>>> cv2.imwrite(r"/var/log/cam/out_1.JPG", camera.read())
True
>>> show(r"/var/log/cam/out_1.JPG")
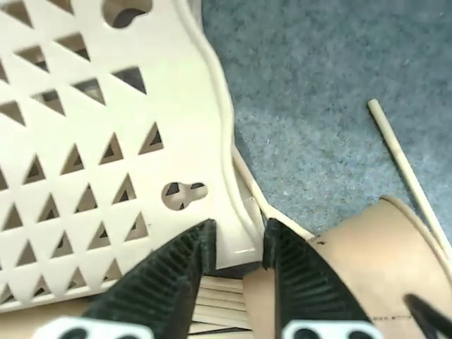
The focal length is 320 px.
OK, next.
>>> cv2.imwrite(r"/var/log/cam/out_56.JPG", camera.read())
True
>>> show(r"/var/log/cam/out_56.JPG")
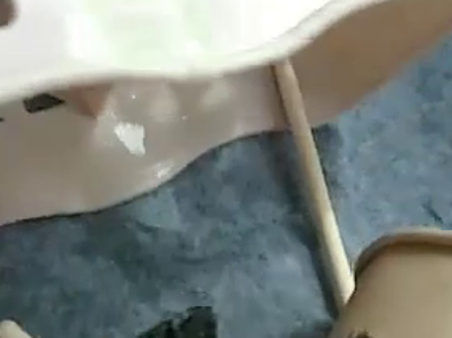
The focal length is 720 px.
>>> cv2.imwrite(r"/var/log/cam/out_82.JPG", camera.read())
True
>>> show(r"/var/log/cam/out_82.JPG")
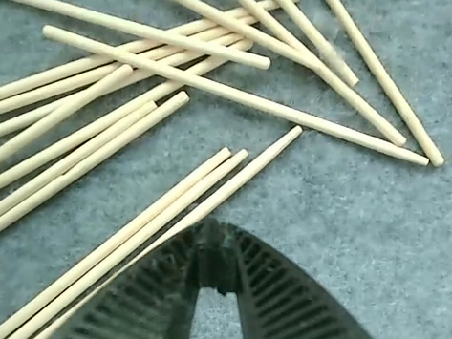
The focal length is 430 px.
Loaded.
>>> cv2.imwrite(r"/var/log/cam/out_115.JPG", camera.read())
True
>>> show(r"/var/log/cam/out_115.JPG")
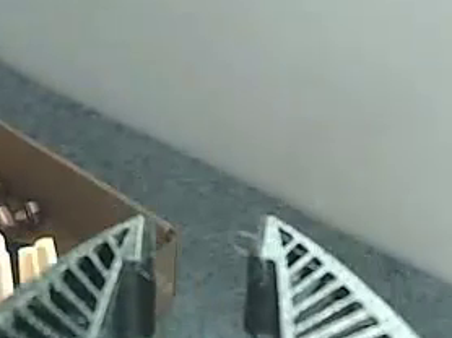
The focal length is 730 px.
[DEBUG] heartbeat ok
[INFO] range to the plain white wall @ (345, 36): 0.399m
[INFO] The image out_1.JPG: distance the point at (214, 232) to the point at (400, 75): 0.140m
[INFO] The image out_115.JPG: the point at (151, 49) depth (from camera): 0.496m
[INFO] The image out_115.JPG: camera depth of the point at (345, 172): 0.443m
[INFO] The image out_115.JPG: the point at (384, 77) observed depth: 0.397m
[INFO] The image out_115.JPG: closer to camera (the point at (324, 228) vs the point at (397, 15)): The point at (397, 15)
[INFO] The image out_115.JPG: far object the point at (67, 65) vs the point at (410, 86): The point at (67, 65)
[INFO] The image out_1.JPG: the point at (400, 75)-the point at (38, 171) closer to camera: The point at (38, 171)
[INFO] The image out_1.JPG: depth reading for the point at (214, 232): 0.127m
